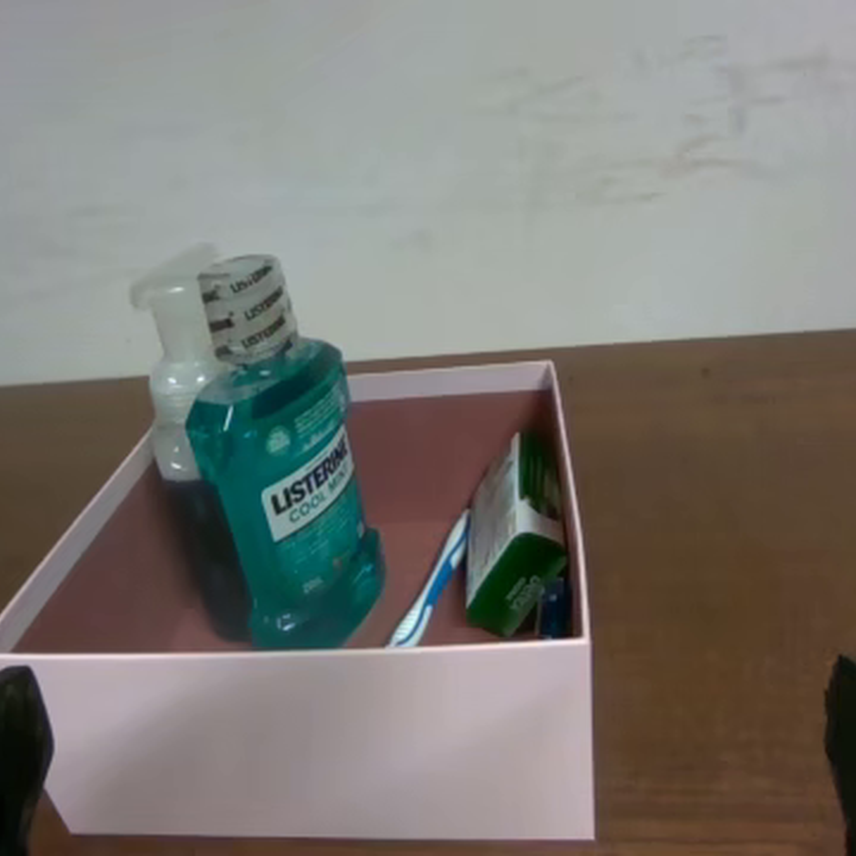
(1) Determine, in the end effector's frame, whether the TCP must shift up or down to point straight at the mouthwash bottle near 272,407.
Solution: down
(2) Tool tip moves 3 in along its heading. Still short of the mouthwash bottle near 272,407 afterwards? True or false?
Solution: true
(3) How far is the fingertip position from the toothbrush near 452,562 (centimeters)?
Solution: 29.8 cm
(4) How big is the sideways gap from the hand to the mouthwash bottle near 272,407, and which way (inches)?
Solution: 2.2 in to the left
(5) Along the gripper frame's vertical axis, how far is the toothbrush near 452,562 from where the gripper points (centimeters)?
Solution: 15.3 cm down
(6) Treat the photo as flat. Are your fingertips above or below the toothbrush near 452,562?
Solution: below
